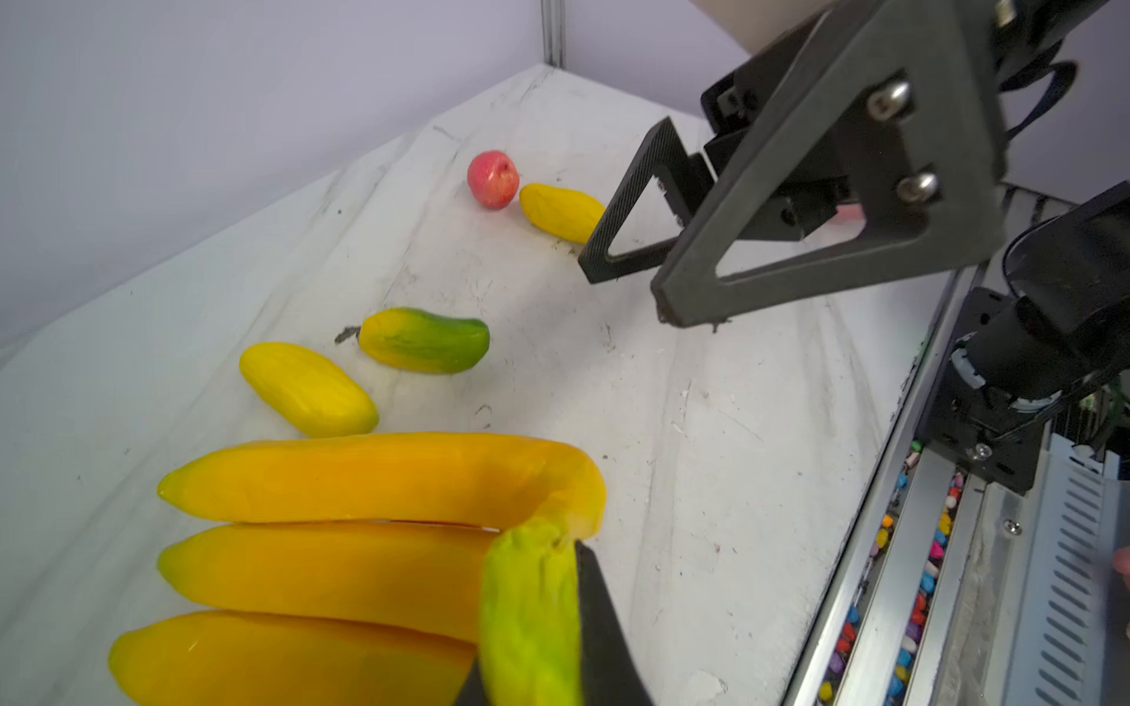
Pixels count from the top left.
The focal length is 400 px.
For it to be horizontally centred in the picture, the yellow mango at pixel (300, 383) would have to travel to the right.
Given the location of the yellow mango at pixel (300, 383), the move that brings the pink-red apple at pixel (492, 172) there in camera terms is 12.5 cm to the left, 21.9 cm down and 15.5 cm back.
